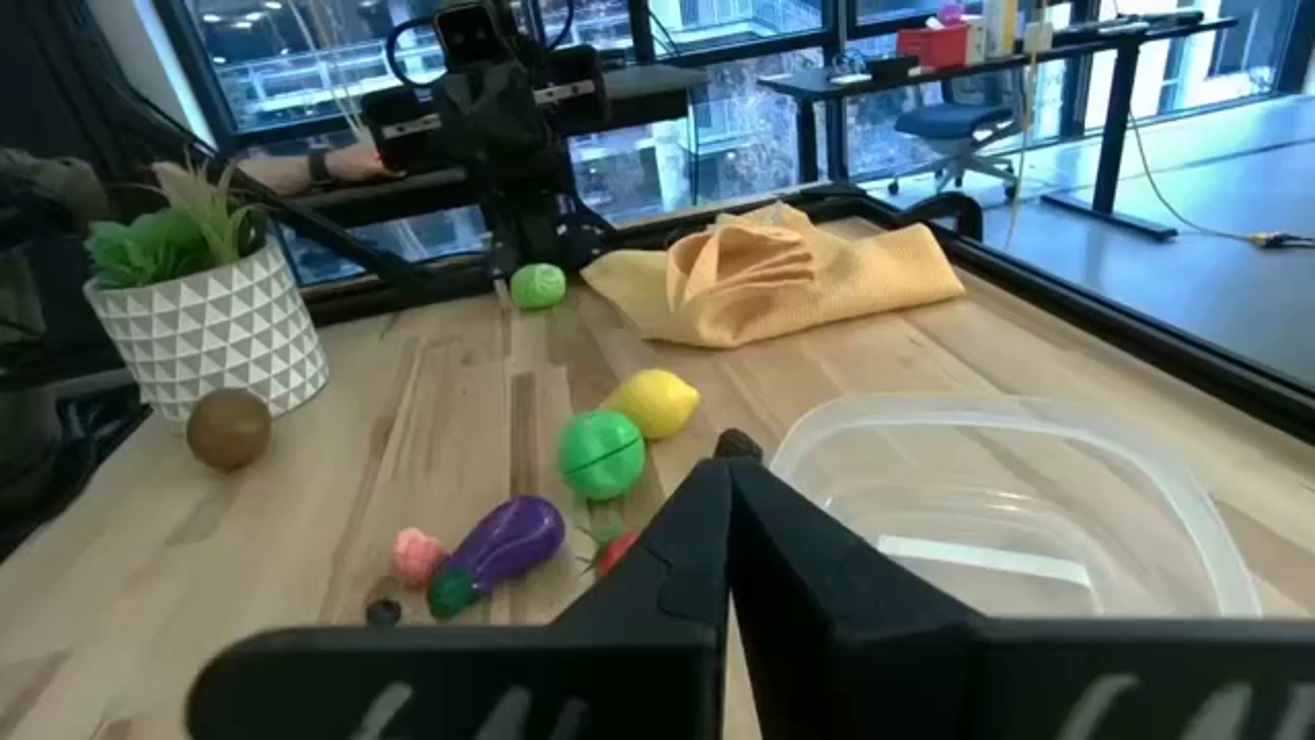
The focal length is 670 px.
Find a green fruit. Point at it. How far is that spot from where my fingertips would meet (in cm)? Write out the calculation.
Where the fingertips would meet: pixel (733, 489), depth: about 10.9 cm
Green fruit: pixel (600, 455), depth: about 35.7 cm
Forward = object depth - fingertip depth = 35.7 - 10.9 = 24.8 cm
Right of the fingertips: about -4.7 cm
Down from the fingertips: about 2.4 cm
Distance = sqrt(forward^2 + right^2 + down^2) = sqrt(24.8^2 + (-4.7)^2 + 2.4^2) = 25.4 cm
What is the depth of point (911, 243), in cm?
57.1
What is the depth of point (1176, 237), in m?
3.140
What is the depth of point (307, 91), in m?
3.023
